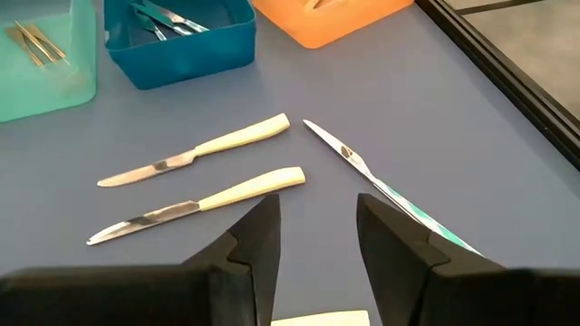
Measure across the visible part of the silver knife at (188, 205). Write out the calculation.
Physical span ≈ 21.0 cm
Edge pixels: (97, 233), (303, 172)
Span in pixels = √((303 - 97)² + (233 - 172)²) = 215 px
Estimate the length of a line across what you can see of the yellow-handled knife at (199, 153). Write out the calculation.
Physical span ≈ 20.7 cm
Edge pixels: (109, 187), (288, 120)
Span in pixels = √((288 - 109)² + (187 - 120)²) = 191 px
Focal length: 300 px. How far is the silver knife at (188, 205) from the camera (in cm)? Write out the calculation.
Depth = focal length · physical span / span in pixels = 300 · 21.0 / 215 = 29.3 cm
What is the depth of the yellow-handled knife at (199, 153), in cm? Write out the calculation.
Depth = focal length · physical span / span in pixels = 300 · 20.7 / 191 = 32.5 cm
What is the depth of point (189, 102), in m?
0.379
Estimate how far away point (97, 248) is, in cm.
27.5
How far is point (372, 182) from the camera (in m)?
0.311
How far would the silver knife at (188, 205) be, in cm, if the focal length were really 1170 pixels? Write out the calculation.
Depth = focal length · physical span / span in pixels = 1170 · 21.0 / 215 = 114.3 cm
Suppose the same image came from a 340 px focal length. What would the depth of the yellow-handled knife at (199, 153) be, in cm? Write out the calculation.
Depth = focal length · physical span / span in pixels = 340 · 20.7 / 191 = 36.8 cm
